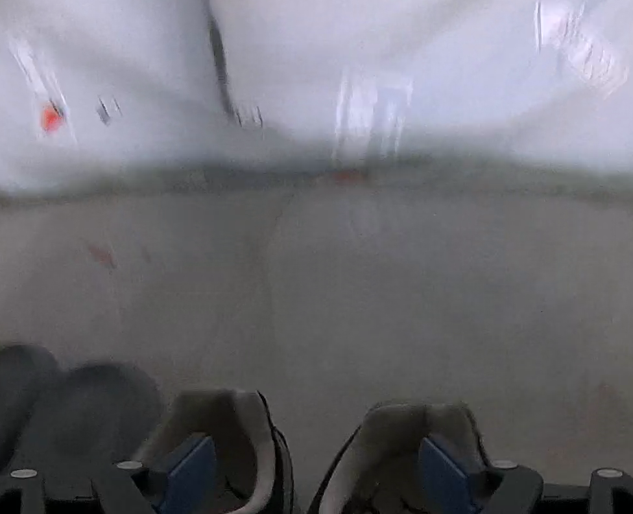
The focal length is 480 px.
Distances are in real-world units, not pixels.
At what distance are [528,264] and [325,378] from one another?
21.5cm

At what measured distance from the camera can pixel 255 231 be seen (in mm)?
492

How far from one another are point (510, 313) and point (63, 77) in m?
0.625

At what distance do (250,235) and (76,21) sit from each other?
0.392 metres

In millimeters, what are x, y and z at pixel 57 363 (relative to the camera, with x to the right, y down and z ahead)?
(-213, 81, 348)

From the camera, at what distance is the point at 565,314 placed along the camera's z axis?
0.336 m

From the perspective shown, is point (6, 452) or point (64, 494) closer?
point (64, 494)

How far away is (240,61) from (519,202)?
36.3 centimetres

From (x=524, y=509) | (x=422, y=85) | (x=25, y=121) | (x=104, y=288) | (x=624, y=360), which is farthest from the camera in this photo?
(x=25, y=121)

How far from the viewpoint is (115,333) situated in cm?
37.1

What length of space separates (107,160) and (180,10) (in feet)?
0.803

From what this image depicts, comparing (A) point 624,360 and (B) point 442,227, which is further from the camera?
(B) point 442,227

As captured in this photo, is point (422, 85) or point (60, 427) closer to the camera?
point (60, 427)

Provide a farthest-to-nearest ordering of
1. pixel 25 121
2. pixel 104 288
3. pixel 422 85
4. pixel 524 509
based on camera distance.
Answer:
1. pixel 25 121
2. pixel 422 85
3. pixel 104 288
4. pixel 524 509

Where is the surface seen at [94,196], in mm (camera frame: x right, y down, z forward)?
(-321, -96, 648)

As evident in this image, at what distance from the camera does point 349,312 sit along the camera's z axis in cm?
36.5

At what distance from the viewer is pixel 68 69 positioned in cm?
57.0

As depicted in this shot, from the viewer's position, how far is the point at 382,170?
59.0 cm

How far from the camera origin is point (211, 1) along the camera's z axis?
510mm

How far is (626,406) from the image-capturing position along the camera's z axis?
25.3 cm

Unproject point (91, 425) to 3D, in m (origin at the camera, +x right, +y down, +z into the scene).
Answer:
(-0.135, 0.097, 0.253)

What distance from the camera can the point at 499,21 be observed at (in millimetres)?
463

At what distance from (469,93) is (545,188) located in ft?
0.463
